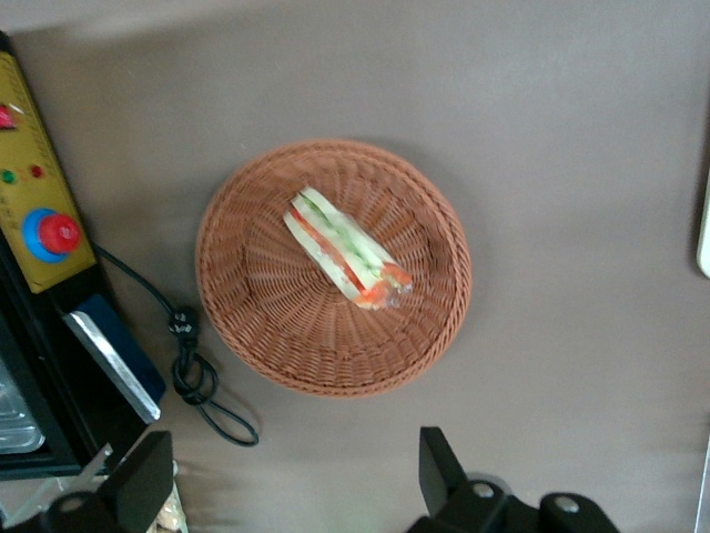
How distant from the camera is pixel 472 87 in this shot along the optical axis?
1.387 feet

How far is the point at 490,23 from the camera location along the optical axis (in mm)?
402

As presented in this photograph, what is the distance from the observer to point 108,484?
111mm

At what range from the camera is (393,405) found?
56.9cm

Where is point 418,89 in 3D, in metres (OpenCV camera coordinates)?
(0.061, -0.182, 0.428)

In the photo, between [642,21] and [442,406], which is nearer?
[642,21]

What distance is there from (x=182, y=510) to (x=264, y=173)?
56.5cm

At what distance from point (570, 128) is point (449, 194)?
0.134 metres

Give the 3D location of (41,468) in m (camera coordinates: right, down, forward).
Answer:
(-0.368, 0.228, 0.498)

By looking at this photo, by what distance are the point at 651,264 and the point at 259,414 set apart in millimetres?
519

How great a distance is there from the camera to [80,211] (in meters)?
0.512

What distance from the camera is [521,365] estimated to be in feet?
1.735

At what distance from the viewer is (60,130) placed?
479mm

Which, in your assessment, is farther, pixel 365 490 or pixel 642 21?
pixel 365 490

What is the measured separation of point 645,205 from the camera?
0.447 metres

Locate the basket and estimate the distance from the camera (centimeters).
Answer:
(256, 322), 52.0 centimeters

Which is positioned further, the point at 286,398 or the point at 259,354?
the point at 286,398

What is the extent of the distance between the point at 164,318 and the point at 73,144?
227 millimetres
